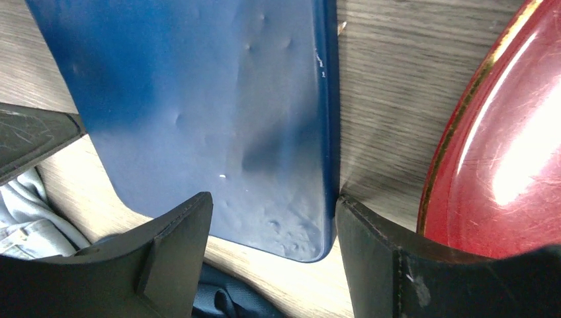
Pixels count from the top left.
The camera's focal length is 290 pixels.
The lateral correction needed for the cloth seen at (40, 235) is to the left.
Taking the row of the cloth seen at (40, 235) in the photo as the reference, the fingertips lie above it.
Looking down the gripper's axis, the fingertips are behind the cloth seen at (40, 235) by 0.06 m.
